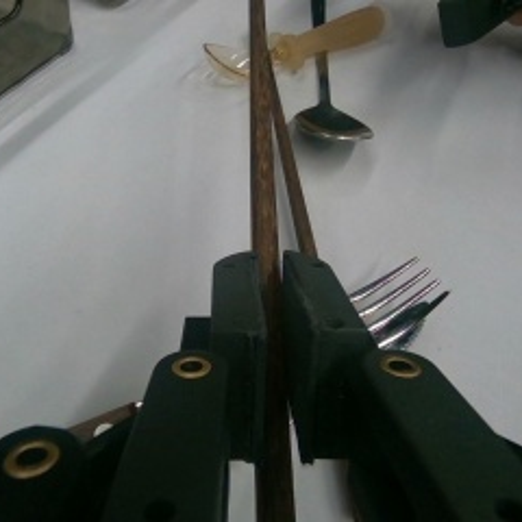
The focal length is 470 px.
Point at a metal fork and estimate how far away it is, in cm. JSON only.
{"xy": [394, 327], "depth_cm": 16.7}
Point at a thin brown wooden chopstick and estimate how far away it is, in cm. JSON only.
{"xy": [277, 470], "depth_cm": 7.9}
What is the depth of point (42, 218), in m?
0.179
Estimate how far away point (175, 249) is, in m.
0.179
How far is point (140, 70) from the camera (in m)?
0.239
